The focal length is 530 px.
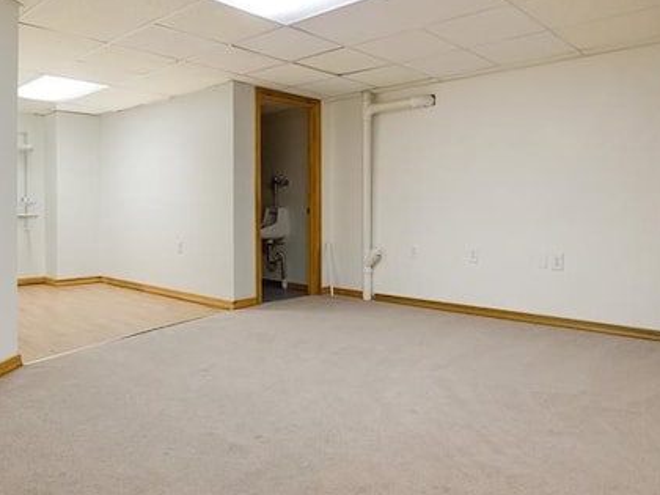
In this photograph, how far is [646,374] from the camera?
307 centimetres

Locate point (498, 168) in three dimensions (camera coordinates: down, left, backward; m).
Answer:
(-0.68, -1.45, -4.53)

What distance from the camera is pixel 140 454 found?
2.07m

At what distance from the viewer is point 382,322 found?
4381 millimetres

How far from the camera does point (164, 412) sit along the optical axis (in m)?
2.49

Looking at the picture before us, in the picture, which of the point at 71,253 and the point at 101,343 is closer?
the point at 101,343

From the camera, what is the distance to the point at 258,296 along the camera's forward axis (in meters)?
5.20

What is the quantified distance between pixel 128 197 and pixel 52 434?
445 centimetres

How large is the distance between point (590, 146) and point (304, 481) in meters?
3.41

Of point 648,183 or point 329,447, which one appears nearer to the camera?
point 329,447

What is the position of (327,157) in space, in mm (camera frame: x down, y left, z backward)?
(-978, 28, -5719)

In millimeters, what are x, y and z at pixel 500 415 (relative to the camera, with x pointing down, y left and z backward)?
(769, -782, -2471)

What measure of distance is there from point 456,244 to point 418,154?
932mm

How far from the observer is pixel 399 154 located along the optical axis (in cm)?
517

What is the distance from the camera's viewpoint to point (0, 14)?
2.85 meters

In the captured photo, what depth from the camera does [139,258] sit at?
6169 millimetres

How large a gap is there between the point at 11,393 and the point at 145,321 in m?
1.81

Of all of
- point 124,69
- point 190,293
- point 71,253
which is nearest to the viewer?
point 124,69

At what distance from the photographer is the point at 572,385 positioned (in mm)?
2881

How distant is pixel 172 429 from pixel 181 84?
361 cm

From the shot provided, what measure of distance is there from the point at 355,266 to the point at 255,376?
2716mm

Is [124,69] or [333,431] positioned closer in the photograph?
[333,431]

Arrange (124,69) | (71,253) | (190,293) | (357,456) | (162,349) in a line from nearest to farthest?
(357,456)
(162,349)
(124,69)
(190,293)
(71,253)
